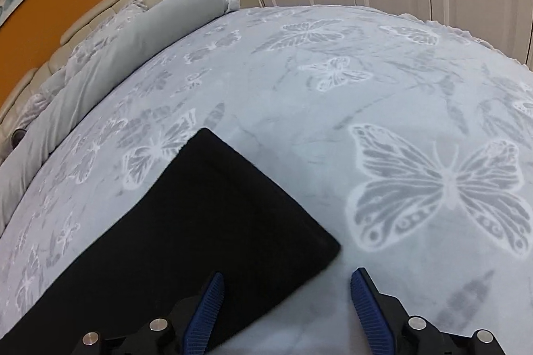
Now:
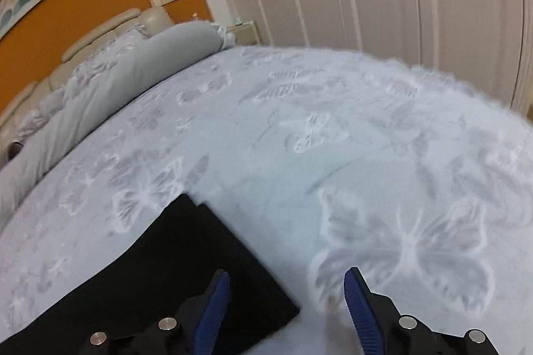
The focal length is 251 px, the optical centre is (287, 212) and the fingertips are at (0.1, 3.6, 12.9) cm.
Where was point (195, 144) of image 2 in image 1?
[208, 94]
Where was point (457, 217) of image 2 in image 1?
[493, 155]
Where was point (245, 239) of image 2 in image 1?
[272, 176]
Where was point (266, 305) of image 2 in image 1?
[293, 254]
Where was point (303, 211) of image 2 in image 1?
[334, 145]
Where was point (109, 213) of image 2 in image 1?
[118, 173]
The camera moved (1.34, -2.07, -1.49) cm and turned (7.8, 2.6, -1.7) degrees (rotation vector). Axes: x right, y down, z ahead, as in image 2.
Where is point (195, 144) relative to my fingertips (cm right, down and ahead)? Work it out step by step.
Match in image 1: (208, 94)
Lens distortion: too large to triangulate
Depth by eye ≈ 29.0 cm
Right of the camera ≈ -11.5 cm
Down from the camera ≈ -8.6 cm
Offset = (right, down, depth) - fingertips = (-11.5, -8.6, 29.0) - (0.1, 3.6, 12.9) = (-11.6, -12.2, 16.1) cm
Would closing now pinch that exact spot? no
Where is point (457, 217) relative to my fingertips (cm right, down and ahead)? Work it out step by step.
Match in image 1: (493, 155)
Lens distortion: too large to triangulate
Depth by eye ≈ 14.7 cm
Right of the camera ≈ 12.0 cm
Down from the camera ≈ 0.3 cm
Offset = (right, down, depth) - fingertips = (12.0, 0.3, 14.7) - (0.1, 3.6, 12.9) = (11.9, -3.3, 1.8) cm
Would closing now pinch that exact spot? no
